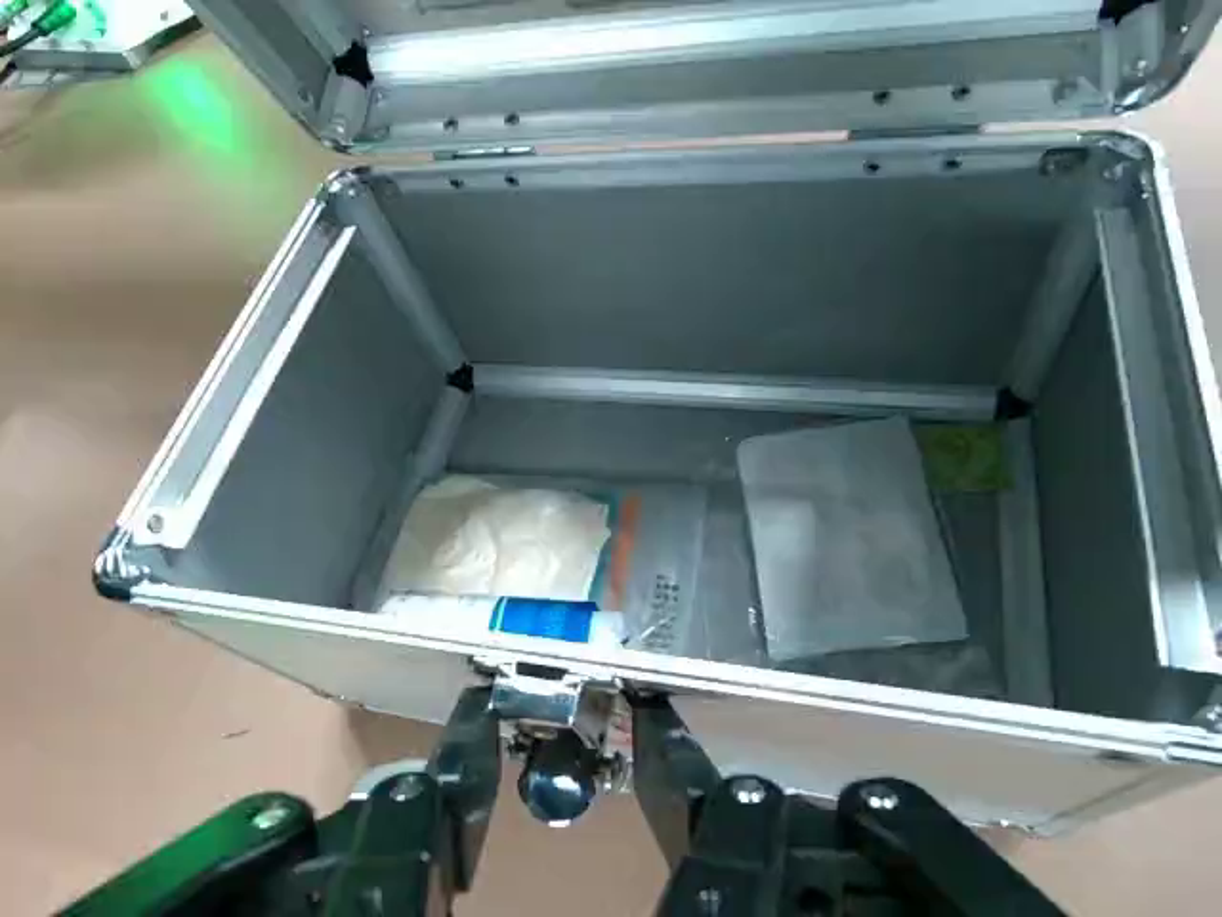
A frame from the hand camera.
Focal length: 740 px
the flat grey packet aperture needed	6.5 cm.
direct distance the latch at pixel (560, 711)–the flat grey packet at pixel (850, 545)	15.4 cm.
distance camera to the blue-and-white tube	24.6 cm.
